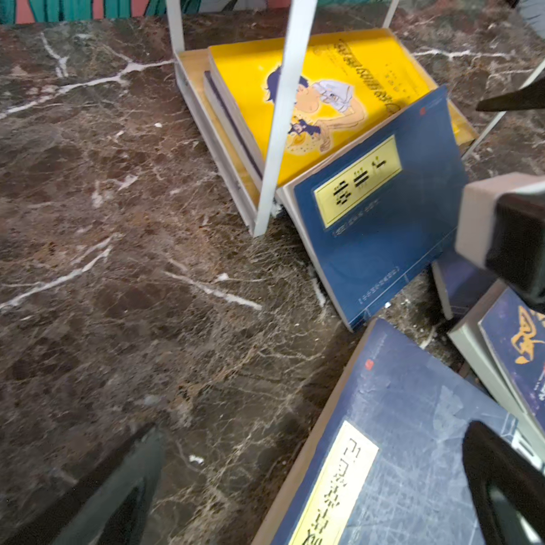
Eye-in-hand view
For a loop over y counting up from 0 in top-left-origin pixel coordinates, which is reached first, the blue book near (372, 207) or the yellow book near (363, 78)? Answer: the yellow book
Sweeping upward from the bottom border of the picture, would the yellow book near (363, 78) be reached before the blue book near (372, 207)? Answer: no
Were the yellow book near (363, 78) dragged directly toward the gripper, would it drift left or right in this view? Answer: left
